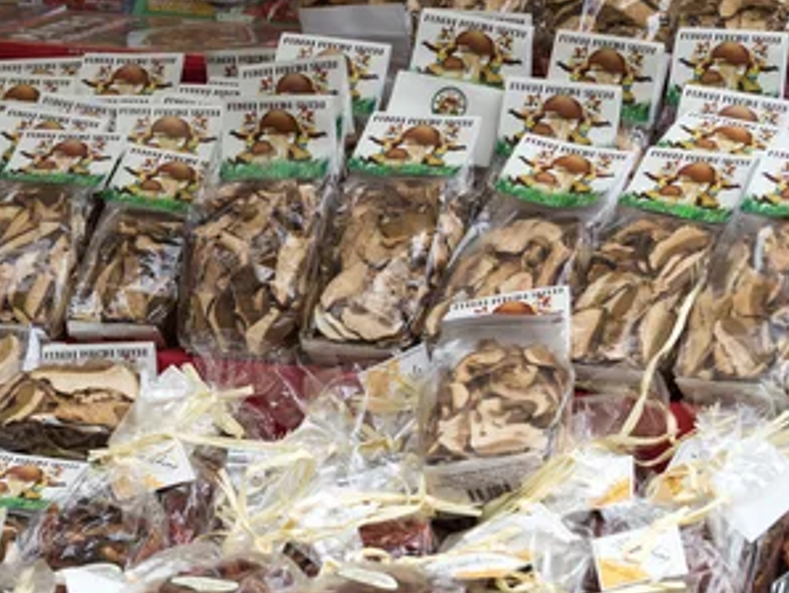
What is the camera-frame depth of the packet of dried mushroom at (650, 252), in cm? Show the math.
Edge pixels: (705, 152), (583, 385)
Physical size parallel to the image plane ~ 30.1 cm
Apparent size = sqrt((705 - 583)**2 + (385 - 152)**2) = 263 px
Focal length ~ 2520 px
Depth = focal length * physical size / apparent size = 2520 * 30.1 / 263 = 288.4 cm
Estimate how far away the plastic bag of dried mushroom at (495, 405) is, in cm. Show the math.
Edge pixels: (493, 294), (493, 497)
Physical size parallel to the image plane ~ 21.1 cm
Apparent size = 497 - 294 = 203 px
Depth = focal length * physical size / apparent size = 2520 * 21.1 / 203 = 261.9 cm
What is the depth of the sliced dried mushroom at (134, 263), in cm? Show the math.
Edge pixels: (137, 206), (114, 339)
Physical size parallel to the image plane ~ 17.0 cm
Apparent size = sqrt((137 - 114)**2 + (339 - 206)**2) = 135 px
Depth = focal length * physical size / apparent size = 2520 * 17.0 / 135 = 317.3 cm
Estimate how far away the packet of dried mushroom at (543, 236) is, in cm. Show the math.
Edge pixels: (531, 134), (427, 338)
Physical size parallel to the image plane ~ 27.1 cm
Apparent size = sqrt((531 - 427)**2 + (338 - 134)**2) = 229 px
Depth = focal length * physical size / apparent size = 2520 * 27.1 / 229 = 298.2 cm
